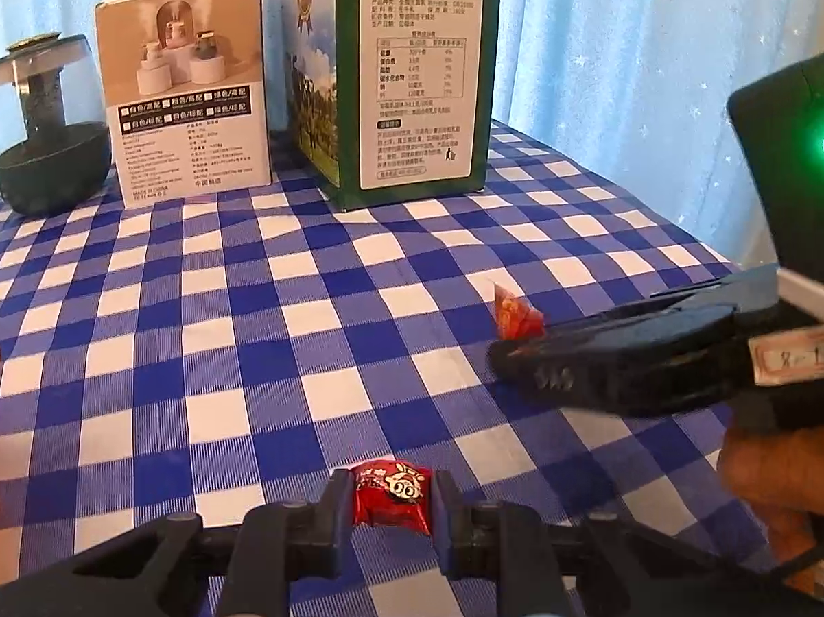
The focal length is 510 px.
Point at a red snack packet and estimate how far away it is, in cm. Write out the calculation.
Location: (391, 491)
Edges: (392, 460), (392, 525)
Span in pixels = 525 - 460 = 65 px
Actual span ≈ 2.0 cm
Distance = focal length · actual span / span in pixels = 510 · 2.0 / 65 = 15.7 cm
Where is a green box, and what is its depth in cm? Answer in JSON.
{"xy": [391, 27], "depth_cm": 28.9}
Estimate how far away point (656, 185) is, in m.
0.727
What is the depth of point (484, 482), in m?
0.200
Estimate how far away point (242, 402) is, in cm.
22.6
